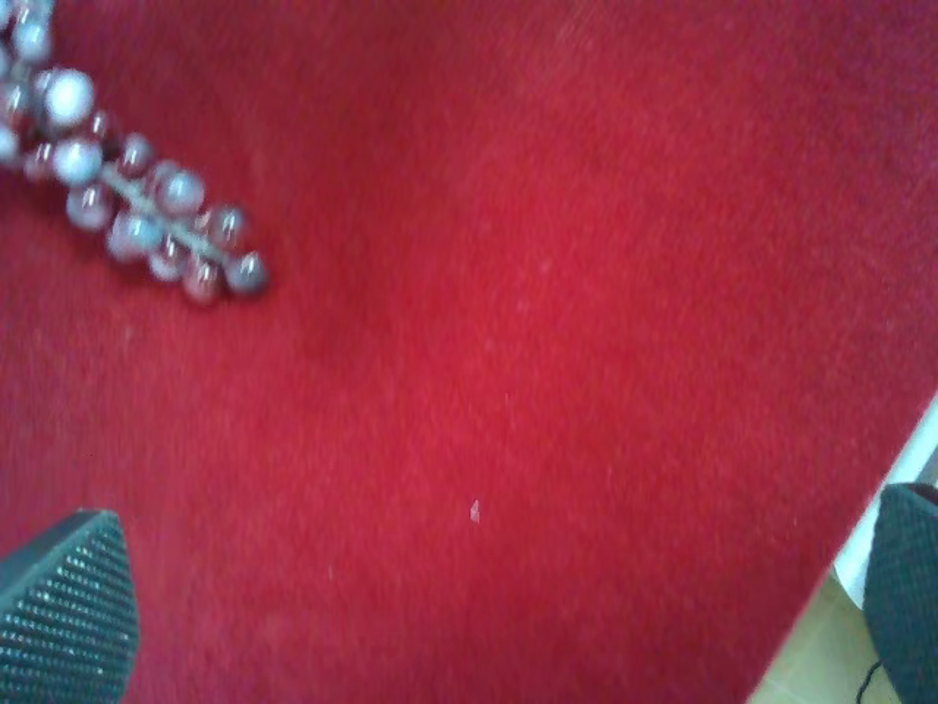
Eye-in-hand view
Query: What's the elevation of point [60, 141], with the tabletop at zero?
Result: 3.8cm
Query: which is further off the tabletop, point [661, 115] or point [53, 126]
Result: point [53, 126]
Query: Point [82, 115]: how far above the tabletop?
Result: 3.9cm
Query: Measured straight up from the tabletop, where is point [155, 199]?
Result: 2.5cm
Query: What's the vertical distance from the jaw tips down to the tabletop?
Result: 23.6cm
